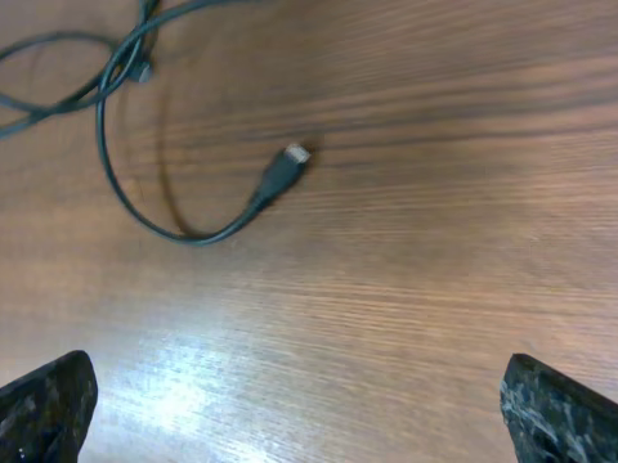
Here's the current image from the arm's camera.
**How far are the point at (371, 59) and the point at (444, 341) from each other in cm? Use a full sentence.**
The estimated distance from the point at (444, 341) to the point at (371, 59) is 14cm.

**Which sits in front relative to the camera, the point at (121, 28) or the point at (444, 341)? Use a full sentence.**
In the comparison between the point at (121, 28) and the point at (444, 341), the closer to the camera is the point at (444, 341).

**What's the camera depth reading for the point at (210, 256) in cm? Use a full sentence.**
Along the camera's viewing axis, the point at (210, 256) is 27cm out.

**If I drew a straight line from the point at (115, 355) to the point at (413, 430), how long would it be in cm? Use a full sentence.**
Measured point to point, the point at (115, 355) and the point at (413, 430) are 23cm apart.

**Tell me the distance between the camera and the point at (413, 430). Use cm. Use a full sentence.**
The camera is separated from the point at (413, 430) by 20cm.

